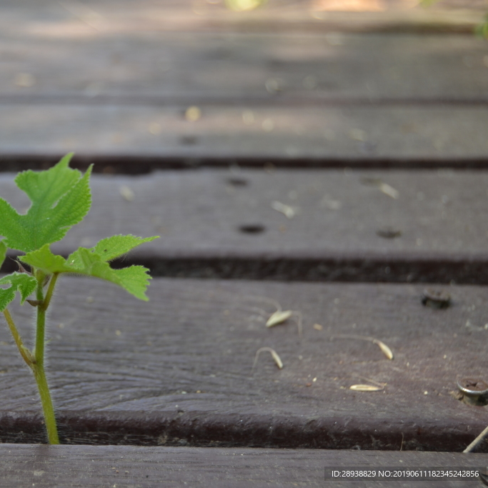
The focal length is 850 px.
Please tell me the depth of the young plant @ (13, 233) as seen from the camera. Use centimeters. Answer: Depth: 27 centimeters.
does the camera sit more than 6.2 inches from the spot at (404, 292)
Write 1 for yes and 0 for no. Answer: 1
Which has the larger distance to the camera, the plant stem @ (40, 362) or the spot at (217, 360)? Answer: It would be the spot at (217, 360).
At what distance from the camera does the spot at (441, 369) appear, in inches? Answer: The depth is 12 inches.
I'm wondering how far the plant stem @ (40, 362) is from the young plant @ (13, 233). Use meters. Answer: My estimate is 0.04 meters.
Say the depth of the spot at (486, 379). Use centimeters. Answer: About 31 centimeters.
